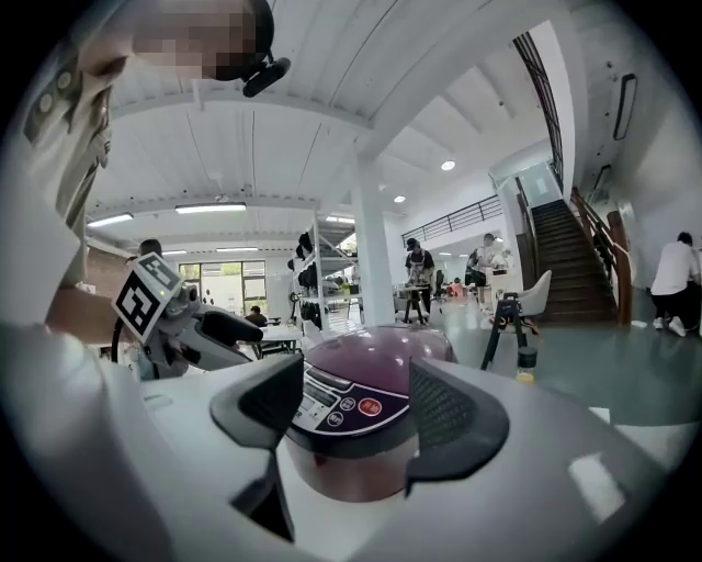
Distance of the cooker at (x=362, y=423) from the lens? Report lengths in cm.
Estimated at 12.2 cm.
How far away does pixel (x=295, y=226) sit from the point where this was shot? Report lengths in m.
Maybe 4.137 m.
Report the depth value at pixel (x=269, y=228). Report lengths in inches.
It's about 157.8 in away.
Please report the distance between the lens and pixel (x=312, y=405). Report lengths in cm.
Pixel (x=312, y=405) sits about 14.9 cm away.
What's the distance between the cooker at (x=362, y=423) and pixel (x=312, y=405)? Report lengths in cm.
Best guess: 6.1 cm.
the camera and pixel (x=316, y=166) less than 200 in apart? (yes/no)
Yes
